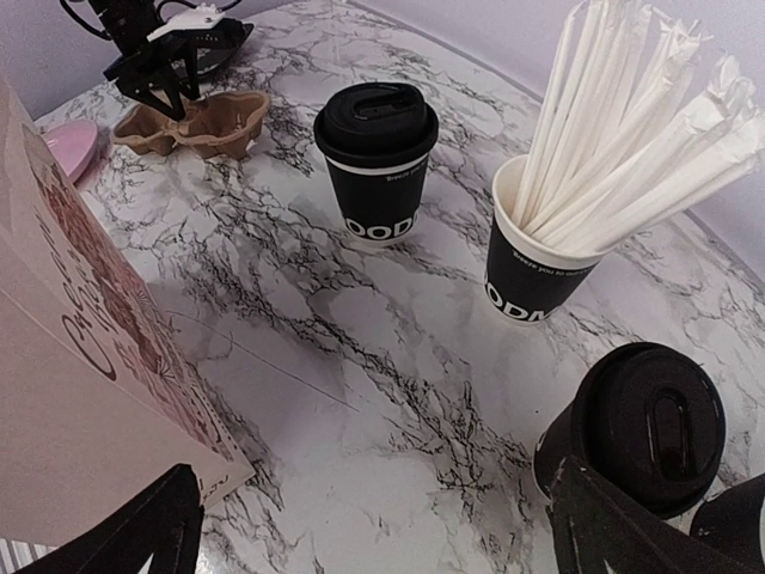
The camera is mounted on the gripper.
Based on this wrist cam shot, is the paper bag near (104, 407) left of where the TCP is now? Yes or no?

yes

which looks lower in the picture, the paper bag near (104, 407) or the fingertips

the fingertips

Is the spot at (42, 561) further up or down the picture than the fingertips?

down

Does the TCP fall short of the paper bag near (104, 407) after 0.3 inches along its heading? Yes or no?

yes

